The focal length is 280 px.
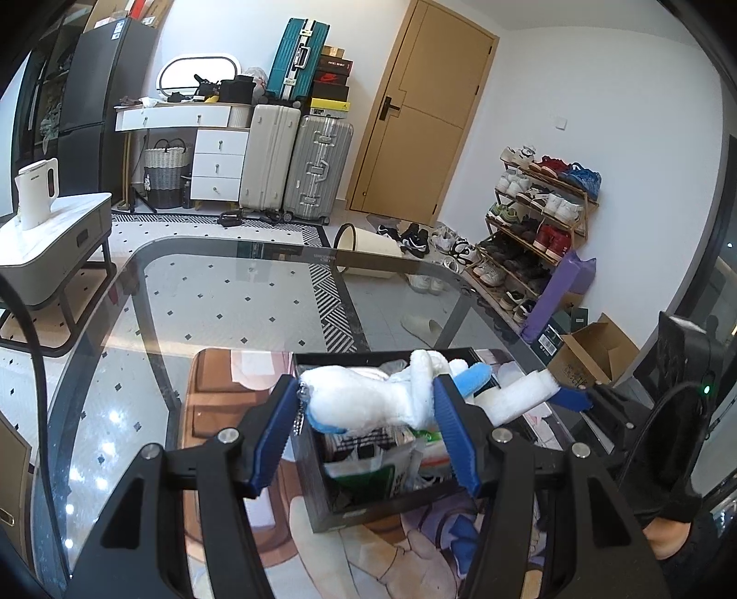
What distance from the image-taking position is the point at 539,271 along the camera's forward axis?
1.483m

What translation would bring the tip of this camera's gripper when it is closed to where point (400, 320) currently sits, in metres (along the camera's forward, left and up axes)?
(0.301, -0.051, 0.014)

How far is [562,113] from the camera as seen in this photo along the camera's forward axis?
1255 millimetres

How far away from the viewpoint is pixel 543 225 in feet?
4.453

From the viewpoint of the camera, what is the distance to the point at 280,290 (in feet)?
1.326

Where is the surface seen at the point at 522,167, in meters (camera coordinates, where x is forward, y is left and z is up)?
(1.397, -0.953, 0.852)

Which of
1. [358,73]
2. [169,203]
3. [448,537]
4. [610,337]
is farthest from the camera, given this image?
[358,73]

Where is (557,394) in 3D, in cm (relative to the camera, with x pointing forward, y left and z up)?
(18.7, -15.6, -7.2)

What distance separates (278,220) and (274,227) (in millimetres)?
127

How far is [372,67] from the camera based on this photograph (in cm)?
163.5

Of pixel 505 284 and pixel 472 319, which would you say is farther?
pixel 505 284

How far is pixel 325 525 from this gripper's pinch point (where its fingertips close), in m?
0.104

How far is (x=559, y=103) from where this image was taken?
1251mm

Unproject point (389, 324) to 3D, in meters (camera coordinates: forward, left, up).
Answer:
(0.414, -0.033, -0.027)

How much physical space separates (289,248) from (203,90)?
168.4 cm

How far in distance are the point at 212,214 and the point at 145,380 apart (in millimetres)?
1738

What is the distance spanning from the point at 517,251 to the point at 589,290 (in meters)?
0.555

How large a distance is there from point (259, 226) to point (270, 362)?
5.109ft

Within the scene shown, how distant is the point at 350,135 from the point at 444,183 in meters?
1.252

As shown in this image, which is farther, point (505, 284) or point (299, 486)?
point (505, 284)

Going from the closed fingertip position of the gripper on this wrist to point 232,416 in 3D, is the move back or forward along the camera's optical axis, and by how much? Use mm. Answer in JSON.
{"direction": "forward", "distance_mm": 82}

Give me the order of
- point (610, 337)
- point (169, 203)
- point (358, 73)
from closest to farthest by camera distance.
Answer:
point (610, 337) → point (169, 203) → point (358, 73)

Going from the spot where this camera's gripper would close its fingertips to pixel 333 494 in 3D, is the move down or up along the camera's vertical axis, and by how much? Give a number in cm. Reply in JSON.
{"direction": "down", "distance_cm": 6.7}

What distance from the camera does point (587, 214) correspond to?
113.2cm

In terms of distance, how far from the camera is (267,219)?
1.738m

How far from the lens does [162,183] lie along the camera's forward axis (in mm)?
1400

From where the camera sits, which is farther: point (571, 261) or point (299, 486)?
point (571, 261)
